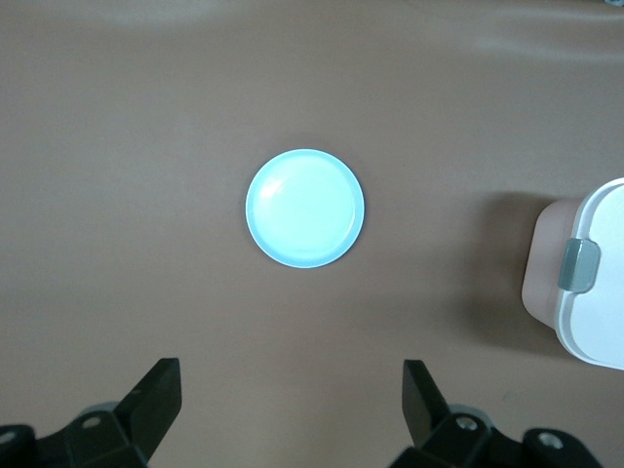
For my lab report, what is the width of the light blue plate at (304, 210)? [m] approximately 0.186 m
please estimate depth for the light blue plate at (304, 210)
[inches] approximately 23.8 in
